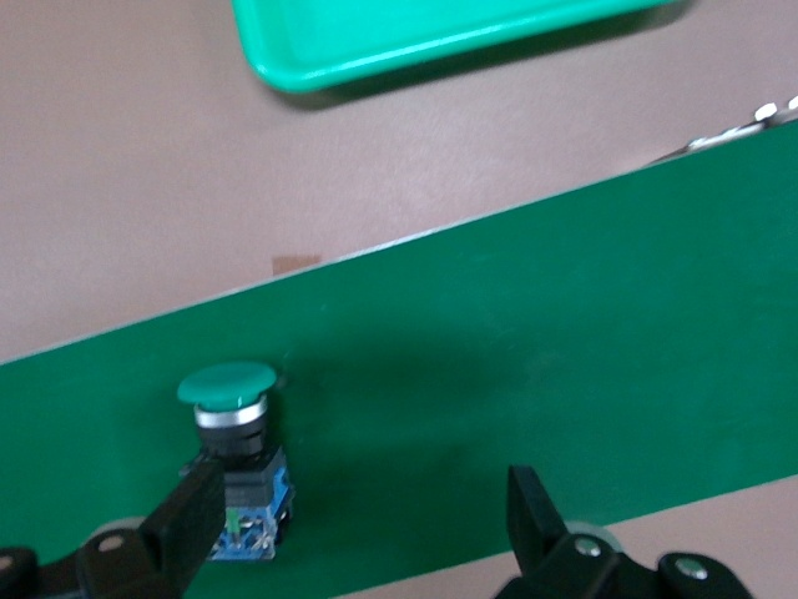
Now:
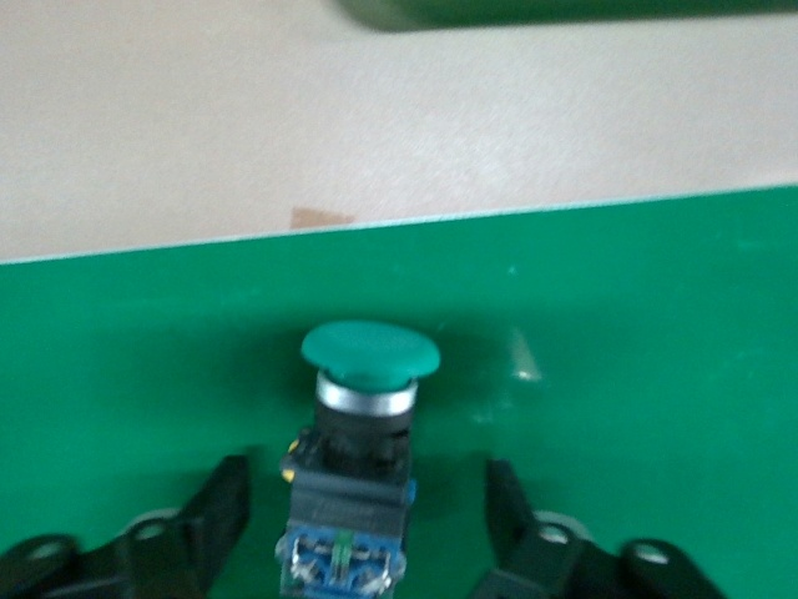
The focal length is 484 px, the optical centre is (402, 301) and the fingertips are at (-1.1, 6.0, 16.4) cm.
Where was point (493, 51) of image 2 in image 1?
[400, 109]
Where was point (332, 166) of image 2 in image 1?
[296, 220]
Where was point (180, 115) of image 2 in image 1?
[171, 204]
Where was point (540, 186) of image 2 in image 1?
[458, 203]
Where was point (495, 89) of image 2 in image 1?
[409, 136]
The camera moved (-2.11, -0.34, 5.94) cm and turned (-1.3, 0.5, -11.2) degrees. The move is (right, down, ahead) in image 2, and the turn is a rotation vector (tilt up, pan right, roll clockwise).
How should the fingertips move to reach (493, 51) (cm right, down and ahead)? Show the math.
In image 1: (400, 109)
Lens distortion: small
Corrected for the turn = (400, 109) rotated by (1.3, -0.5, 11.2) degrees = (435, 99)
Parallax in x = 435 − 493 = -58 px
Pixels from centre = 435 − 402 = 33 px
Depth = (focal length × move right − pixels from centre × move ahead) / parallax = (484 × (-2.11) − 33 × 5.94) / (-58) = (-1021.24 − 196.02) / (-58) = -1217.26 / (-58) = 21.0 cm
Right of the camera = (x − centre x) × depth / focal length = (493 − 402) × 21.0 / 484 = 3.9 cm
Down from the camera = (y − centre y) × depth / focal length = (51 − 301) × 21.0 / 484 = -10.8 cm
From the fingertips = (right, down, depth) − fingertips = (3.9, -10.8, 21.0) − (-1.1, 6.0, 16.4) = (5.0, -16.8, 4.6) cm
Between the fingers? no
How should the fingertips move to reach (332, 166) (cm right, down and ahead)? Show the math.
In image 1: (296, 220)
Lens distortion: small
Corrected for the turn = (296, 220) rotated by (1.3, -0.5, 11.2) degrees = (310, 189)
Parallax in y = 189 − 166 = 23 px
Pixels from centre = 189 − 301 = -112 px
Depth = (focal length × move down − pixels from centre × move ahead) / parallax = (484 × (-0.34) − (-112) × 5.94) / 23 = (-164.56 − (-665.28)) / 23 = 500.72 / 23 = 21.8 cm
Right of the camera = (x − centre x) × depth / focal length = (332 − 402) × 21.8 / 484 = -3.2 cm
Down from the camera = (y − centre y) × depth / focal length = (166 − 301) × 21.8 / 484 = -6.1 cm
From the fingertips = (right, down, depth) − fingertips = (-3.2, -6.1, 21.8) − (-1.1, 6.0, 16.4) = (-2.1, -12.1, 5.4) cm
Between the fingers? no
